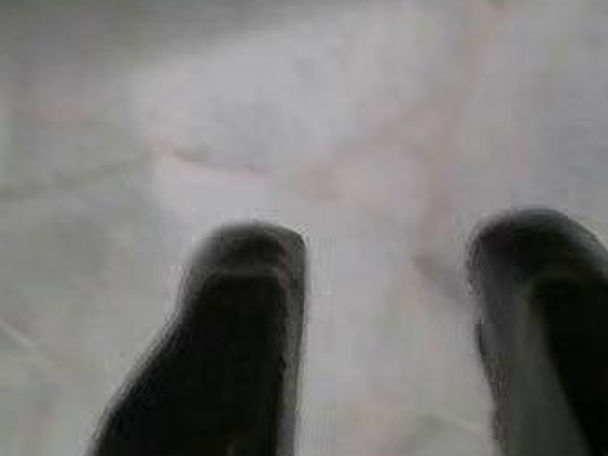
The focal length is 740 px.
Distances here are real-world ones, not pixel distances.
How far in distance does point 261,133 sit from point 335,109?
2.68 inches

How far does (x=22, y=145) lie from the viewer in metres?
0.692

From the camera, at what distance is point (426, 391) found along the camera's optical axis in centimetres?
63.1

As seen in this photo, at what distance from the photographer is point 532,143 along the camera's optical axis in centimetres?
61.8

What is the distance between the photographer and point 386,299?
633mm

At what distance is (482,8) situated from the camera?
2.044 ft

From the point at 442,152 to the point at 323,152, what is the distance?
10.3cm

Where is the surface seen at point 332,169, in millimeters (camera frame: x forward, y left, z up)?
(638, -25, 51)

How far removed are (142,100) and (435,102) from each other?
0.859 ft

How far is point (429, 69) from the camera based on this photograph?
24.73 inches

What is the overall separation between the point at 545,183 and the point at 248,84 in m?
0.272

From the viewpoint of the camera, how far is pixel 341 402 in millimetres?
638

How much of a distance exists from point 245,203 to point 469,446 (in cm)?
28.4

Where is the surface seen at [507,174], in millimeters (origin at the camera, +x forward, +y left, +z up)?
(621, -174, 46)

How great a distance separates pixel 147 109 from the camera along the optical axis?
26.18 inches

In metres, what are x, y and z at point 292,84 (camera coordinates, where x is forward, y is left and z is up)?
(0.644, 0.010, 0.126)

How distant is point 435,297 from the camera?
62.9 centimetres

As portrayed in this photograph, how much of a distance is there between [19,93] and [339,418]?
429 millimetres
